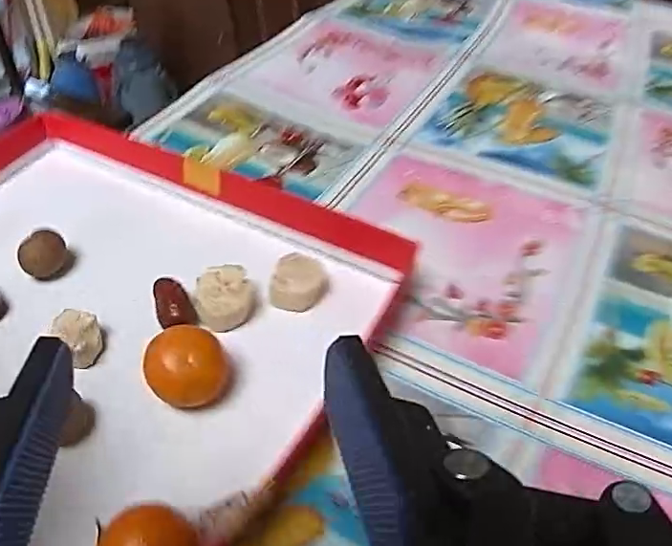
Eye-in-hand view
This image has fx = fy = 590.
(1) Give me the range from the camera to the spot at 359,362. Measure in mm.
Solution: 107 millimeters, roughly.
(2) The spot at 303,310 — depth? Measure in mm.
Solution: Estimated at 253 millimeters.
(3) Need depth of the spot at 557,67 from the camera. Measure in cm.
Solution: Close to 42.9 centimeters.
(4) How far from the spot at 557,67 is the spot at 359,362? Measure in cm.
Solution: Estimated: 40.7 centimeters.
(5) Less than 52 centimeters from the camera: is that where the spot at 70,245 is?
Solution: yep
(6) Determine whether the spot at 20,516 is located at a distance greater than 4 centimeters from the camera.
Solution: yep
